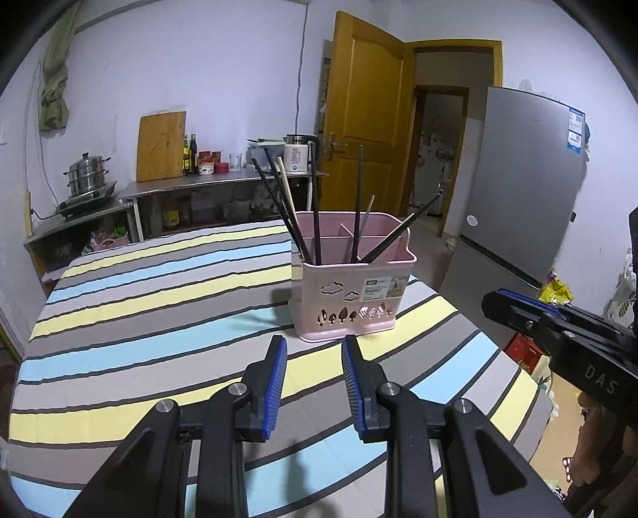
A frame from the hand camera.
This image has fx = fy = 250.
Operator: Compute the norm of the vector from the striped tablecloth at (160,319) to the spot at pixel (428,338). Roughly is fine.
Robot: 393 millimetres
Operator: Is the striped tablecloth at (160,319) in excess of 200 millimetres from the lens? (yes/no)
Robot: yes
Operator: Need the farther of the pink plastic utensil holder at (351,297) and the spot at pixel (461,292) from the camera.
Robot: the spot at pixel (461,292)
Operator: Does the camera see the spot at pixel (406,371) from a shorter distance than the spot at pixel (470,167)? (yes/no)
Robot: yes
Operator: what is distance of the spot at pixel (428,338) to the camera
Roughly is fine.
Robot: 322 millimetres
Operator: is the spot at pixel (475,295) nearer to camera compared to the spot at pixel (301,440)
(yes/no)
Robot: no
Operator: Tell me the distance from the viewpoint to the spot at pixel (384,194). Roughly is fine.
Robot: 1896 millimetres
